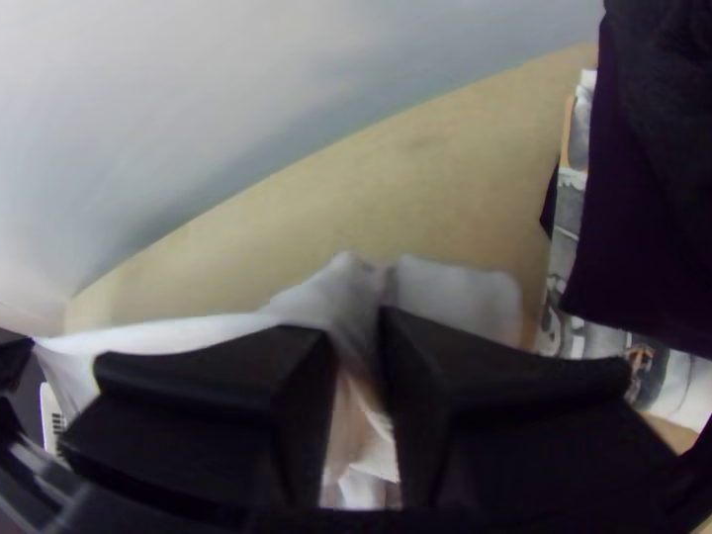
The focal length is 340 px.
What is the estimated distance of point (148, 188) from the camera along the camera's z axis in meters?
0.360

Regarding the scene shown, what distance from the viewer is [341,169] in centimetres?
27.6

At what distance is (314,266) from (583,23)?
355mm

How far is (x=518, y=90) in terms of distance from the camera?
212mm

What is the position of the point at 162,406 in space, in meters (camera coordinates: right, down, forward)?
(-0.027, 0.020, 0.039)

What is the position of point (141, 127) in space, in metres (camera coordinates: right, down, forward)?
(-0.223, -0.136, 0.277)

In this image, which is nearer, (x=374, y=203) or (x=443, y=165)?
(x=443, y=165)

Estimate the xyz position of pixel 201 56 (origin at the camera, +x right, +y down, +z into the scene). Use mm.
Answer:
(-135, -175, 227)

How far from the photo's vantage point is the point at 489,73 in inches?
10.91

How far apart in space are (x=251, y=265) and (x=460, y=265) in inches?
7.28

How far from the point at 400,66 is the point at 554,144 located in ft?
0.522

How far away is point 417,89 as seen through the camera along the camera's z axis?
0.293m

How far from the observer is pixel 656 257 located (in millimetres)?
66

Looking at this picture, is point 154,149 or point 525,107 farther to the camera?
point 154,149

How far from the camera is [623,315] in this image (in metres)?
0.076

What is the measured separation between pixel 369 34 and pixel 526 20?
0.151m

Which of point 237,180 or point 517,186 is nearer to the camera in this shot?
point 517,186

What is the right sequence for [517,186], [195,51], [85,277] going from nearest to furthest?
[517,186], [195,51], [85,277]

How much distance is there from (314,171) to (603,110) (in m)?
0.239

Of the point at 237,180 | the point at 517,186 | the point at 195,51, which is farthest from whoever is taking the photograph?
the point at 237,180

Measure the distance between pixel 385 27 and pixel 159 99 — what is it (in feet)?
0.718

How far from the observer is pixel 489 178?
0.211 m

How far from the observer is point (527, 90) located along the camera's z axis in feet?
0.684
